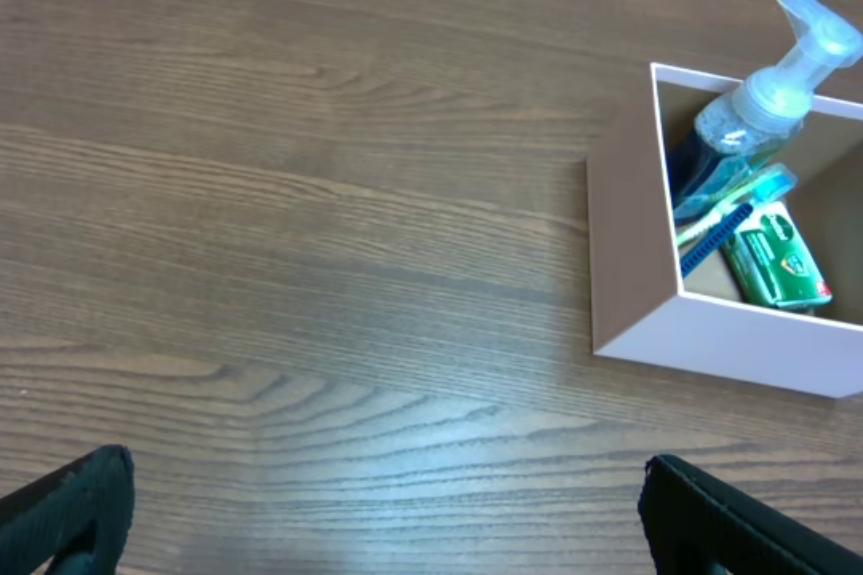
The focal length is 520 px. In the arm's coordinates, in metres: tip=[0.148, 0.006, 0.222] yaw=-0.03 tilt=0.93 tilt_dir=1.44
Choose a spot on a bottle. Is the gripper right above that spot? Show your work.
Bottle: at (750, 120)
Going straight down, the gripper lands at: (336, 523)
Gap right in the picture ≈ 0.248 m
Gap up in the picture ≈ 0.236 m
Picture right, in the arm's axes = (cos(yaw), sin(yaw)) = (cos(-0.03), sin(-0.03)) = (1.000, -0.030)
Picture up, in the arm's axes = (-sin(yaw), cos(yaw)) = (0.030, 1.000)
Move = gap right * picture right + gap up * picture up = 0.248 * (1.000, -0.030) + 0.236 * (0.030, 1.000) = (0.255, 0.229) m
Goal = tip + move = (0.148, 0.006) + (0.255, 0.229) = (0.403, 0.235) m
Distance to move = sqrt(0.255^2 + 0.229^2) = 0.343 m
Lined up (within 0.02 m)? 0.343 >= 0.02, so no
